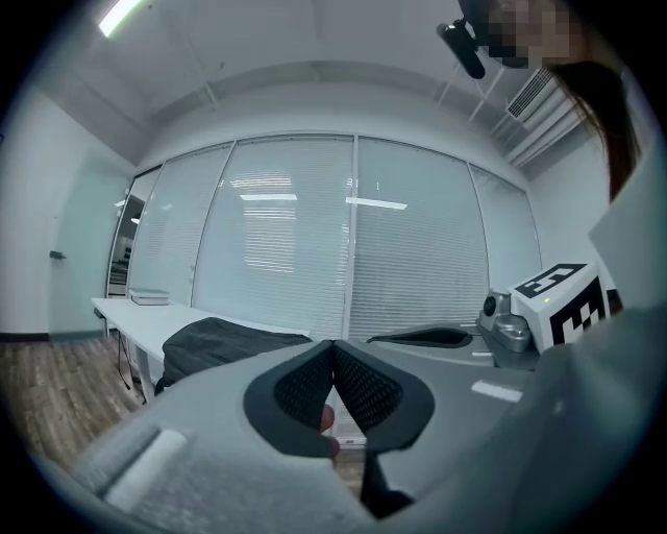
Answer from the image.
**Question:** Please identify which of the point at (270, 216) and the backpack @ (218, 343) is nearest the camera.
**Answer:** The backpack @ (218, 343).

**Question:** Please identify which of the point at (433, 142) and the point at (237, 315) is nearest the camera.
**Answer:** The point at (237, 315).

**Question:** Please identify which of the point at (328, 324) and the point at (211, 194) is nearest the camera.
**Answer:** The point at (328, 324).

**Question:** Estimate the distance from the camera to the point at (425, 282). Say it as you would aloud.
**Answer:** Thirty-seven inches.

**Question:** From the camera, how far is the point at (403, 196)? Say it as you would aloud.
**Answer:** Forty-one inches.

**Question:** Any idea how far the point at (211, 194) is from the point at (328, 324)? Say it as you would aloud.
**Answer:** Fifty-four inches.

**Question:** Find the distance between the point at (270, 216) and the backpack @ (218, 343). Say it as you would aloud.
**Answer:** Thirty-four inches.

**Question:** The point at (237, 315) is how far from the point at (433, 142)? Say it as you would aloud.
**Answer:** Eighty-eight inches.

